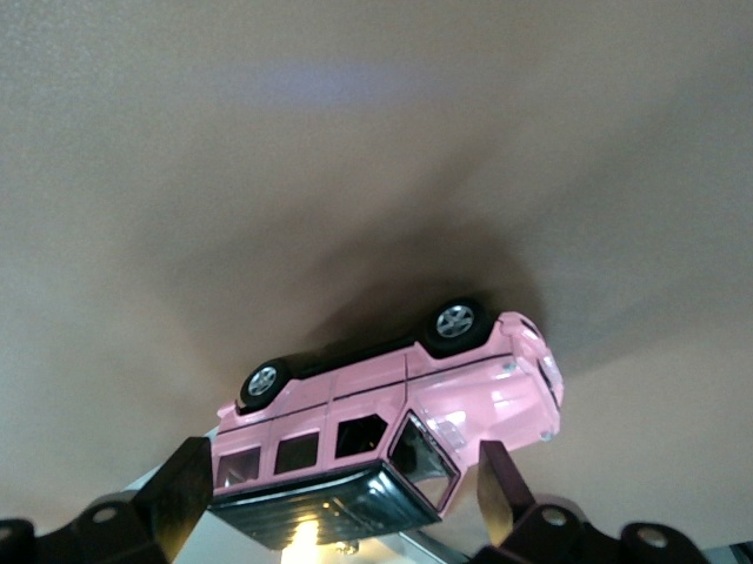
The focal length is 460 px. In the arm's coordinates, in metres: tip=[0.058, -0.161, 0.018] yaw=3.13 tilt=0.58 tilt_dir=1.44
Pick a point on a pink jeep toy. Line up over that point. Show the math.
Pink jeep toy: pixel (388, 401)
Spot straight below the gripper: (358, 376)
Offset right in the image ≈ 0.014 m
Offset up in the image ≈ 0.028 m (measured in the arm's xy plane; from this camera angle, the point appears below the landing spot)
Image right, in the arm's axes = (cos(yaw), sin(yaw)) = (cos(3.13), sin(3.13)) = (-1.000, 0.012)
Image up, in the arm's axes = (-sin(yaw), cos(yaw)) = (-0.012, -1.000)
Move = offset right × image right + offset up × image up = 0.014 × (-1.000, 0.012) + 0.028 × (-0.012, -1.000) = (-0.014, -0.028) m
Goal = tip + move = (0.058, -0.161) + (-0.014, -0.028) = (0.044, -0.189) m
Distance to move = √((-0.014)² + (-0.028)²) = 0.031 m
Lined up before the move (within 0.02 m)? 0.031 ≥ 0.02, so no
